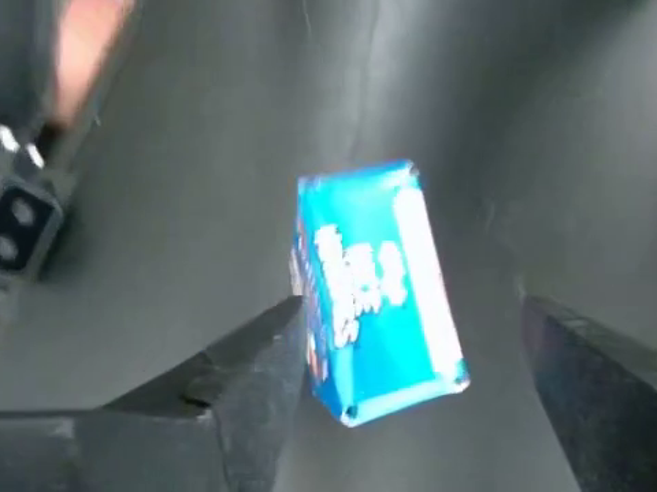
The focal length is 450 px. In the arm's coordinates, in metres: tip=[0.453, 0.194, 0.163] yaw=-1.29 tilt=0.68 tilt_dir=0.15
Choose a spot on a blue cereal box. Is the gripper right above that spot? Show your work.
Blue cereal box: at (383, 353)
Going straight down, the gripper lands at: (410, 329)
Offset right in the picture ~ -0.008 m
Offset up in the picture ~ -0.006 m
Picture right, in the arm's axes = (cos(yaw), sin(yaw)) = (cos(-1.29), sin(-1.29)) = (0.277, -0.961)
Picture up, in the arm's axes = (-sin(yaw), cos(yaw)) = (0.961, 0.277)
Move = offset right * picture right + offset up * picture up = -0.008 * (0.277, -0.961) + (-0.006) * (0.961, 0.277) = (-0.008, 0.006) m
Goal = tip + move = (0.453, 0.194) + (-0.008, 0.006) = (0.445, 0.200) m
Distance to move = sqrt((-0.008)**2 + 0.006**2) = 0.010 m
Lined up (within 0.02 m)? 0.010 < 0.02, so yes
